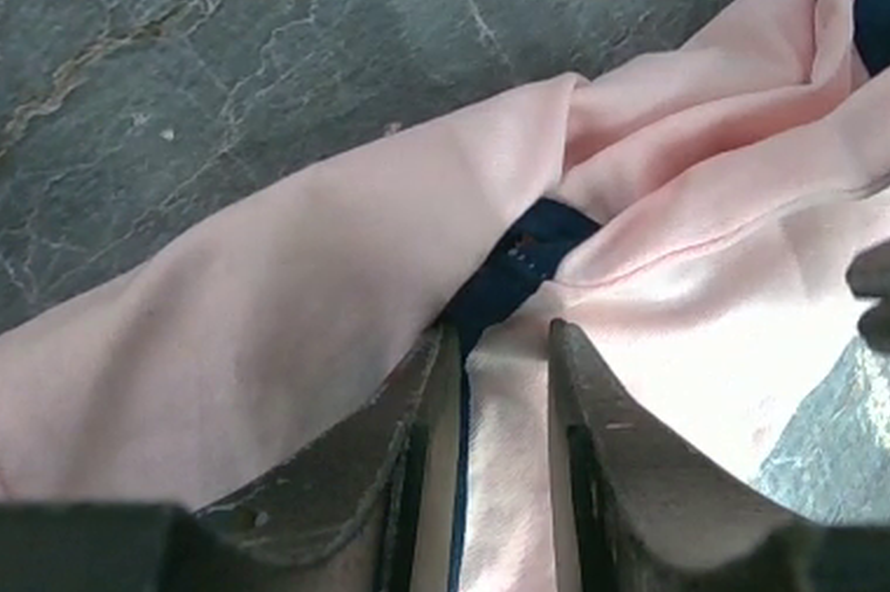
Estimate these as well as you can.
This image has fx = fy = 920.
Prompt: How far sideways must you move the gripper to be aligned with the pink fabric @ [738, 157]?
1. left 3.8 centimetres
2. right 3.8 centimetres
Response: 2

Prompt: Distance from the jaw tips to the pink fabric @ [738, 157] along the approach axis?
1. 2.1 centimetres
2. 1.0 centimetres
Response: 1

